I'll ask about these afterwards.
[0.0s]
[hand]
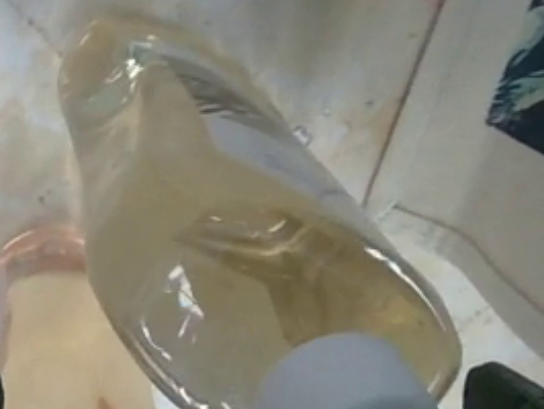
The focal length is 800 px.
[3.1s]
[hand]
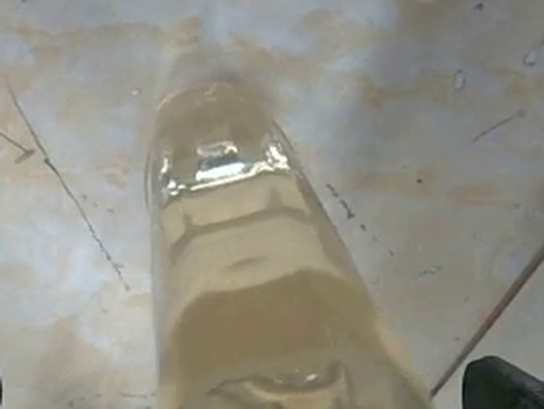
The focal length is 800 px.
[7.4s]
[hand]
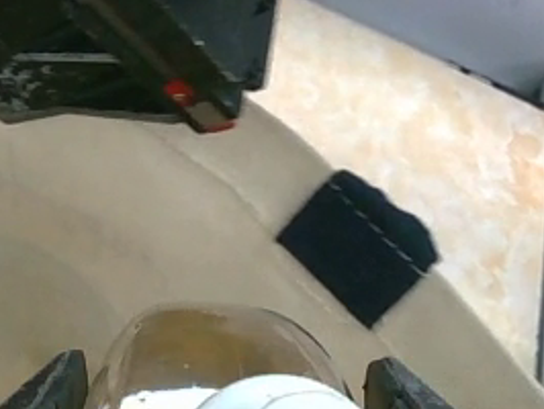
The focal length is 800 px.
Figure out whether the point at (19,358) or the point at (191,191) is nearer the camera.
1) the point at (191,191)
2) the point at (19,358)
1
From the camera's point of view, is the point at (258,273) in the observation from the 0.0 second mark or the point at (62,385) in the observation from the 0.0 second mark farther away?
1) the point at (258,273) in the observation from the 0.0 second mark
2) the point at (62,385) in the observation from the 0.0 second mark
2
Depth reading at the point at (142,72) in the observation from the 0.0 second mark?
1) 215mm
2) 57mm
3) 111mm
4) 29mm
1
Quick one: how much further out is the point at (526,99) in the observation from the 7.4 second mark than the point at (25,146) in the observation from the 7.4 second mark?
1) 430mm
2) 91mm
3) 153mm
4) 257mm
1
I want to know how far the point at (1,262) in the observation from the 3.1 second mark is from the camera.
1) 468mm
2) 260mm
2
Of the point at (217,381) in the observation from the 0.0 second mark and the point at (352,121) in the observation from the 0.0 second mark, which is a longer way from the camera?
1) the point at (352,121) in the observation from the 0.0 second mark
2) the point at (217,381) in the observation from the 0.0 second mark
1
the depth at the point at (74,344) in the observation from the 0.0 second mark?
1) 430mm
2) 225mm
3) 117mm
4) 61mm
2
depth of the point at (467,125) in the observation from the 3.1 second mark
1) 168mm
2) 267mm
2
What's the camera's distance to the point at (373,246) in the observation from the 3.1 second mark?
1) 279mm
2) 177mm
1
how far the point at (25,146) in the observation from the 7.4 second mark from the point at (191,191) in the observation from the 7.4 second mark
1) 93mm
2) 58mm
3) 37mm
2
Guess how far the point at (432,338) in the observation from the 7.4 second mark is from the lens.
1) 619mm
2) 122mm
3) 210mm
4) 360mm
3
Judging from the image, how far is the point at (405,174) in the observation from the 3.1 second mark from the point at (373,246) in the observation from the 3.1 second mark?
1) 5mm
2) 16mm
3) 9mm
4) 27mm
4
